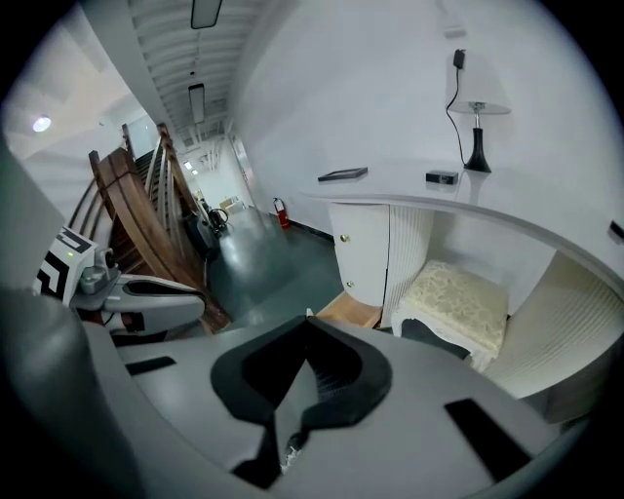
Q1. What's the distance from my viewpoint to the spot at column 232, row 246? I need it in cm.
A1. Approx. 244.4 centimeters.

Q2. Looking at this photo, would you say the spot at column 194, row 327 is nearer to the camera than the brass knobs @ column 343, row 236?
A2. No.

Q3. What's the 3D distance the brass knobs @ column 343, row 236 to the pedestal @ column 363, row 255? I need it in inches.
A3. Approx. 3.7 inches.

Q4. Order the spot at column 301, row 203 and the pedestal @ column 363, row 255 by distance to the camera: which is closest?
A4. The pedestal @ column 363, row 255.

